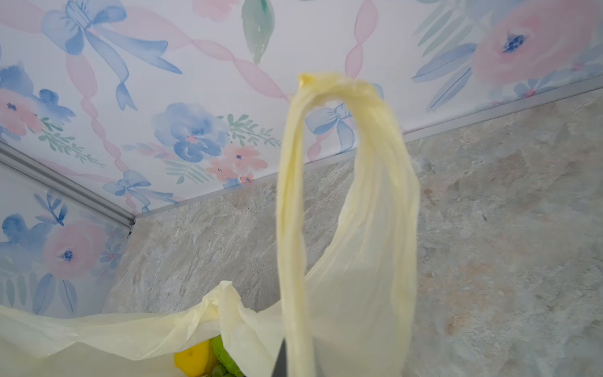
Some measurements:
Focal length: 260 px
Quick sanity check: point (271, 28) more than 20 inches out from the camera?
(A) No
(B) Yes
(A) No

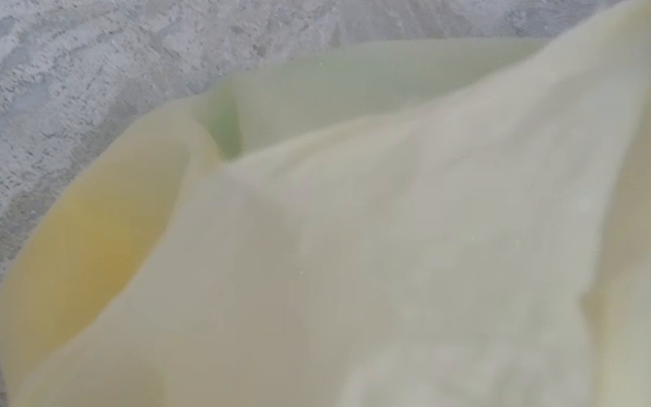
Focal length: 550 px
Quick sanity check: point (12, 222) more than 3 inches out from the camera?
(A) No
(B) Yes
(B) Yes

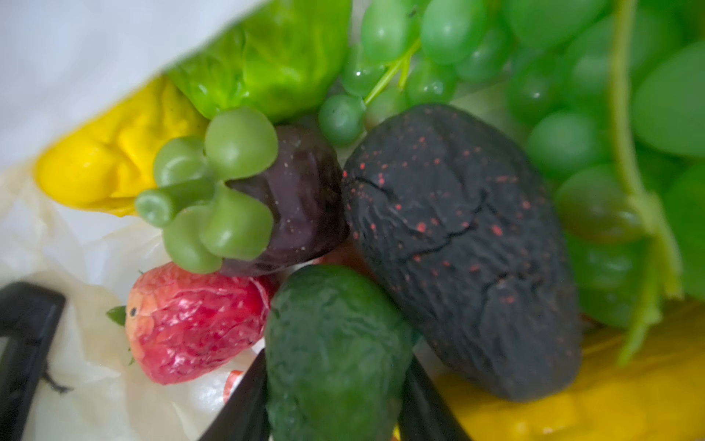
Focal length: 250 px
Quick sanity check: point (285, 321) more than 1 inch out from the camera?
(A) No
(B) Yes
(B) Yes

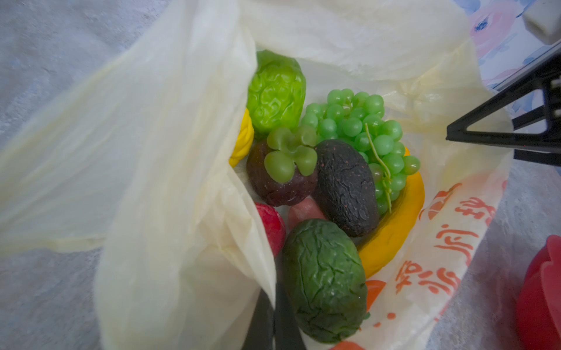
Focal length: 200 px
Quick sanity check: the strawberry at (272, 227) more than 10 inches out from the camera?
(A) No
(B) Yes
(A) No

